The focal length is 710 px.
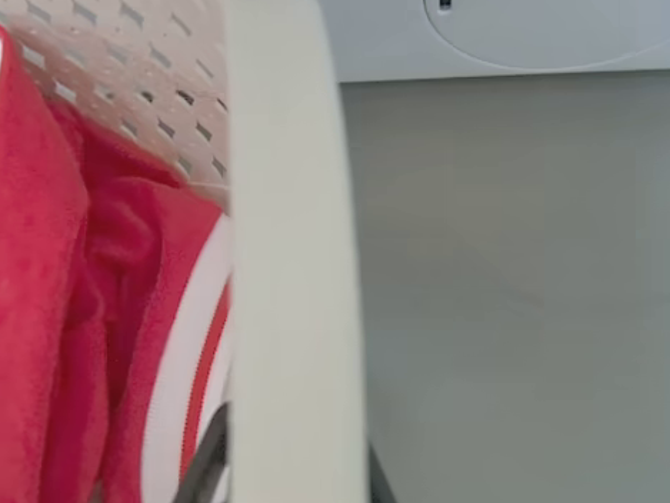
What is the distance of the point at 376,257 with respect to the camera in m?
0.252

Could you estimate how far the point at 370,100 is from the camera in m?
0.266

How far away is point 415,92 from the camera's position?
0.263 metres

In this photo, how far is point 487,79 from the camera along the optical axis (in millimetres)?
259
